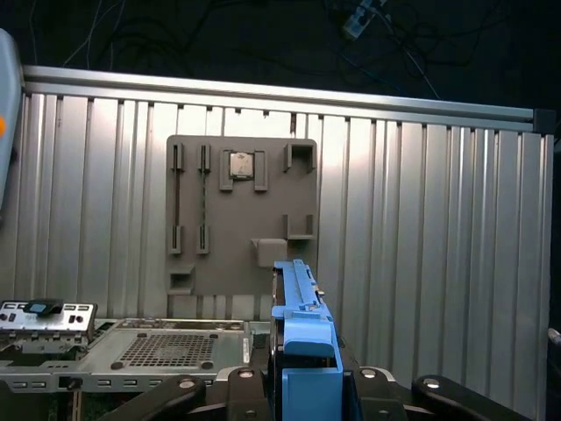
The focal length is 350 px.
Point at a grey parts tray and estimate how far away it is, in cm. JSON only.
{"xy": [236, 238], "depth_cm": 47.6}
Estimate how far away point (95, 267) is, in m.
0.466
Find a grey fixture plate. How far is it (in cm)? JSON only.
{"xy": [241, 210], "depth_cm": 47.7}
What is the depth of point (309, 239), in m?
0.449
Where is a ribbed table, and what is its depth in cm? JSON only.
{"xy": [420, 228], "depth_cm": 51.9}
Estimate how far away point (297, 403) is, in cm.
10.9
